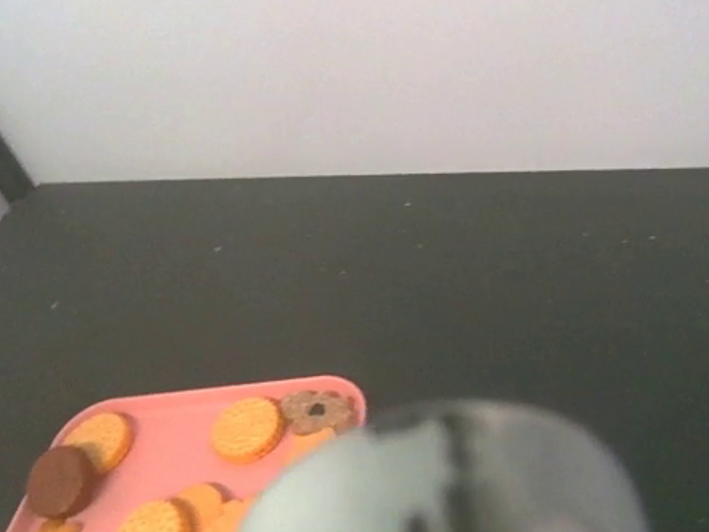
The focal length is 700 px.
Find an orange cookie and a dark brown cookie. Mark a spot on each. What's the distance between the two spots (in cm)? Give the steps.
Orange cookie: pixel (246, 429), depth ≈ 43.6 cm
Dark brown cookie: pixel (61, 479), depth ≈ 42.4 cm
Gap in the image plane ≈ 11.5 cm
Depth gap = 43.6 − 42.4 = 1.2 cm
Straight-line distance = √(gap in the image plane² + depth gap²) = √(11.5² + 1.2²) = 11.6 cm
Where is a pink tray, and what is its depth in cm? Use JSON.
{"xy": [171, 462], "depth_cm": 44.4}
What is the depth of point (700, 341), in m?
0.422
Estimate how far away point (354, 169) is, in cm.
69.2
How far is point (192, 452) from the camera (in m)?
0.446
